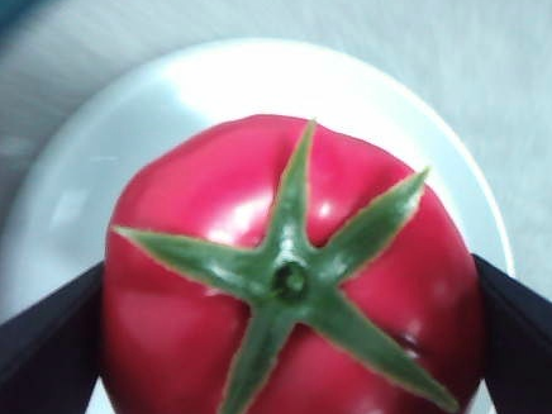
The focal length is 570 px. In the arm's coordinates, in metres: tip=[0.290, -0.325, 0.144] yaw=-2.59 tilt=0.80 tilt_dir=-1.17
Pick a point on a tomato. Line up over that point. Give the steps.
Tomato: pixel (289, 289)
Spot straight below the gripper: (296, 274)
Gap right in the image: about -0.005 m
Gap up in the image: about -0.006 m
Image right, in the arm's axes = (cos(yaw), sin(yaw)) = (cos(-2.59), sin(-2.59)) = (-0.852, -0.524)
Image up, in the arm's axes = (-sin(yaw), cos(yaw)) = (0.524, -0.852)
Move = gap right * image right + gap up * image up = -0.005 * (-0.852, -0.524) + (-0.006) * (0.524, -0.852) = (0.001, 0.008) m
New position = tip + move = (0.290, -0.325) + (0.001, 0.008) = (0.291, -0.317) m
Length of the move = sqrt(0.001^2 + 0.008^2) = 0.008 m
Already lined up (within 0.02 m)? 0.008 < 0.02, so yes
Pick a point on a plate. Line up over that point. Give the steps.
Plate: pixel (81, 161)
Spot straight below the gripper: (296, 274)
Gap right in the image: about -0.069 m
Gap up in the image: about 0.060 m
Image right, in the arm's axes = (cos(yaw), sin(yaw)) = (cos(-2.59), sin(-2.59)) = (-0.852, -0.524)
Image up, in the arm's axes = (-sin(yaw), cos(yaw)) = (0.524, -0.852)
Move = gap right * image right + gap up * image up = -0.069 * (-0.852, -0.524) + 0.060 * (0.524, -0.852) = (0.090, -0.015) m
New position = tip + move = (0.290, -0.325) + (0.090, -0.015) = (0.380, -0.340) m
Length of the move = sqrt(0.090^2 + (-0.015)^2) = 0.091 m
Already lined up (within 0.02 m)? 0.091 >= 0.02, so no
